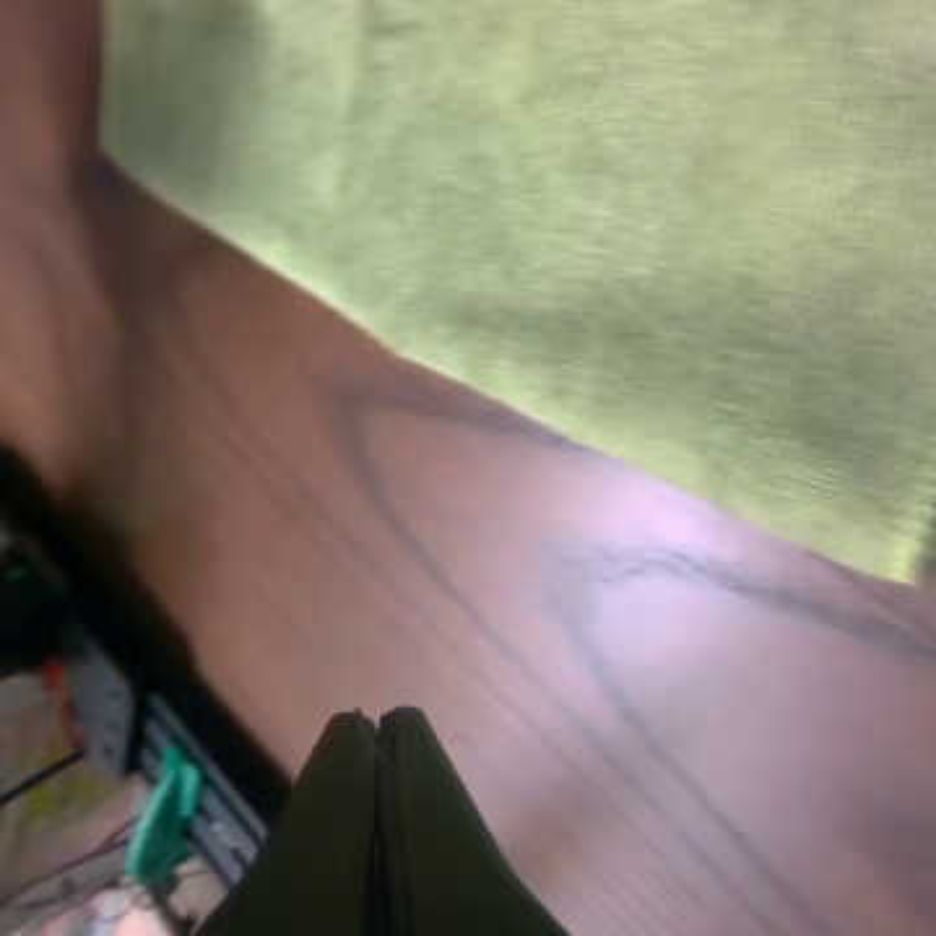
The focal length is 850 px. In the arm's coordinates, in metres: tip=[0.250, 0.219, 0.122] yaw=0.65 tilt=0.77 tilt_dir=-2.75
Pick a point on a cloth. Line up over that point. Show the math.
Cloth: pixel (700, 217)
Spot straight below the gripper: (745, 534)
Error right in the picture ≈ -0.023 m
Error up in the picture ≈ 0.065 m
Picture right, in the arm's axes = (cos(yaw), sin(yaw)) = (cos(0.65), sin(0.65)) = (0.796, 0.605)
Picture up, in the arm's axes = (-sin(yaw), cos(yaw)) = (-0.605, 0.796)
Move = error right * picture right + error up * picture up = -0.023 * (0.796, 0.605) + 0.065 * (-0.605, 0.796) = (-0.058, 0.038) m
Goal = tip + move = (0.250, 0.219) + (-0.058, 0.038) = (0.192, 0.257) m
Length of the move = sqrt((-0.058)^2 + 0.038^2) = 0.069 m
Already lined up (within 0.02 m)? 0.069 >= 0.02, so no
